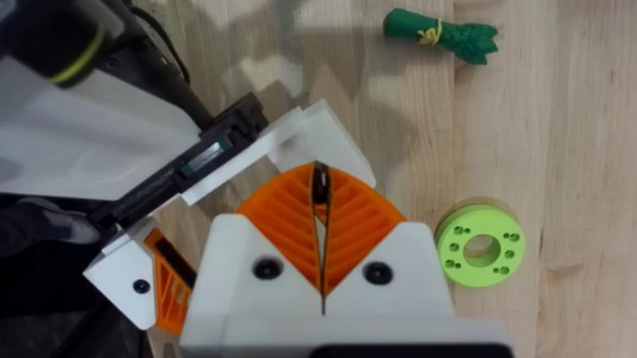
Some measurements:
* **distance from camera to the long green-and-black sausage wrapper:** Long green-and-black sausage wrapper not found.
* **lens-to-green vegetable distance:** 13.6 inches.
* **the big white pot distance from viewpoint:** Not in this picture.
